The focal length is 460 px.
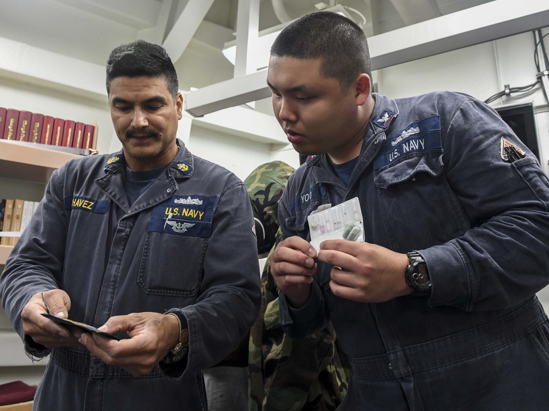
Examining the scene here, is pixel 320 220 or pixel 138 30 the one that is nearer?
pixel 320 220

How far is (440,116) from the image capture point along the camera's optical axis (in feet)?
3.58

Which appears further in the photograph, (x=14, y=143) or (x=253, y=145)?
(x=253, y=145)

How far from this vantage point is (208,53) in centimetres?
519

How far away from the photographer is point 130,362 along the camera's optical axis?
3.34 feet

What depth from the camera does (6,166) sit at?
3.12 metres

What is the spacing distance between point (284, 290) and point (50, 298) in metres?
0.62

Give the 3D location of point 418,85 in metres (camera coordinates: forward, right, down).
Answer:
(4.56, 1.42, -1.18)

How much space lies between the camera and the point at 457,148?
3.42ft

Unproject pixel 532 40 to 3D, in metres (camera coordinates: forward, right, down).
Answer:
(4.03, 2.25, -1.44)

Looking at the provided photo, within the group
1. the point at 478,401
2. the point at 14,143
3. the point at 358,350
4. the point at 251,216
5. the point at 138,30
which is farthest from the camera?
the point at 138,30

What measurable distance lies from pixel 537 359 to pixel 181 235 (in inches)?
37.7

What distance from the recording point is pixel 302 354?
1730 mm

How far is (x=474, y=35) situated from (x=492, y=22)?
4.5 inches

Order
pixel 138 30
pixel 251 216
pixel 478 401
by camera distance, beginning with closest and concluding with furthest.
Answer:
pixel 478 401
pixel 251 216
pixel 138 30

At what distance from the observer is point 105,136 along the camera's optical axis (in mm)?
4140

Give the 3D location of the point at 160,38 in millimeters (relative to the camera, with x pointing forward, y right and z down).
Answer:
(4615, -1133, -1665)

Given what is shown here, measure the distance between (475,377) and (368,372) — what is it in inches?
9.4

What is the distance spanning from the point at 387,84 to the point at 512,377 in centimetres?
421

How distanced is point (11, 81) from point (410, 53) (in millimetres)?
3099

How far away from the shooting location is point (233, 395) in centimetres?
189

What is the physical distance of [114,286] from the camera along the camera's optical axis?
4.38 ft

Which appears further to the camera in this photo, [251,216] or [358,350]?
[251,216]
